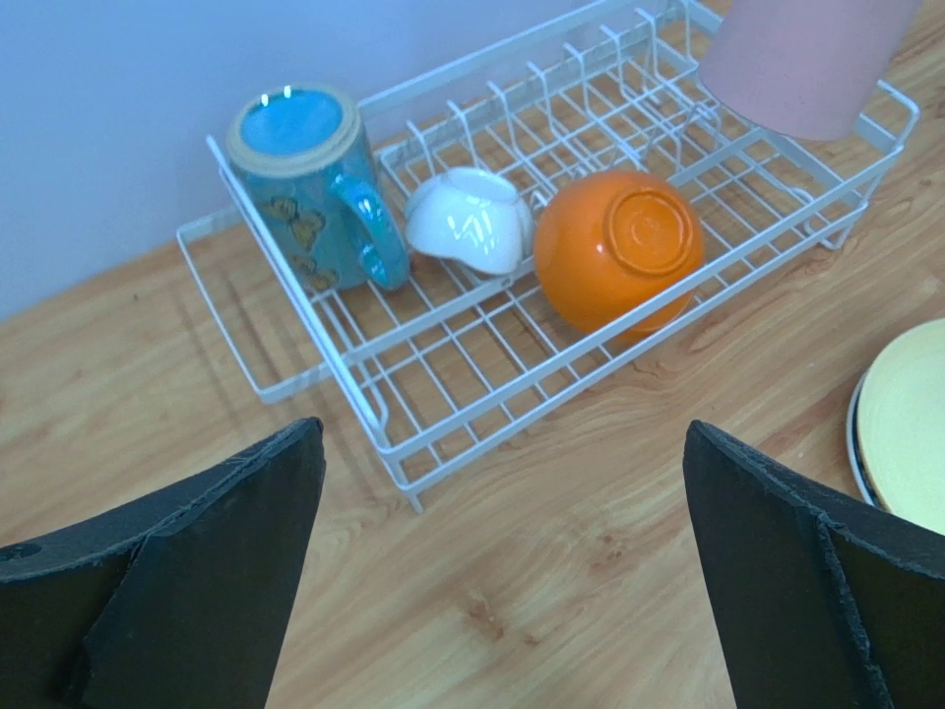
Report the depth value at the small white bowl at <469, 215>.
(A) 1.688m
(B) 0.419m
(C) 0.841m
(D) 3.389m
(B)
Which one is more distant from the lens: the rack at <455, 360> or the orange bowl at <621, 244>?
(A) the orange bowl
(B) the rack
(B)
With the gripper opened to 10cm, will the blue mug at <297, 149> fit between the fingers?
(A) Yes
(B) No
(A)
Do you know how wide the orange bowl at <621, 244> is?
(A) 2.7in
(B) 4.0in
(B)
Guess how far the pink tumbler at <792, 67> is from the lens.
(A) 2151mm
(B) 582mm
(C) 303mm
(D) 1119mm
(C)
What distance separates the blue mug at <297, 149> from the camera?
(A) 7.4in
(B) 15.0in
(B)
